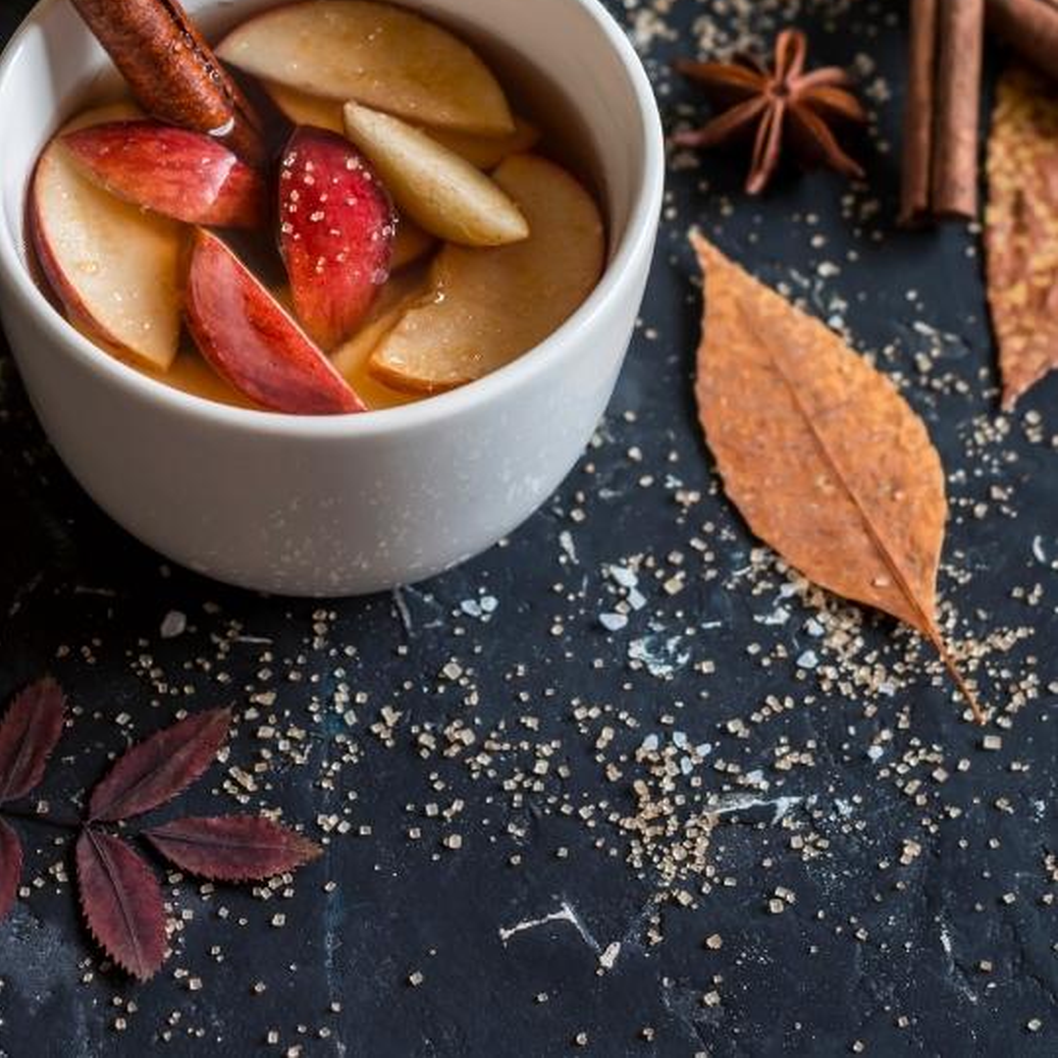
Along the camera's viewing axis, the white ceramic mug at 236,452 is 55.8 cm out.
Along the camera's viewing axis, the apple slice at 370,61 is 62.6 cm out.
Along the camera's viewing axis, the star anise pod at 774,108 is 66.0 cm out.
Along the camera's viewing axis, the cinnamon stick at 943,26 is 67.4 cm out.
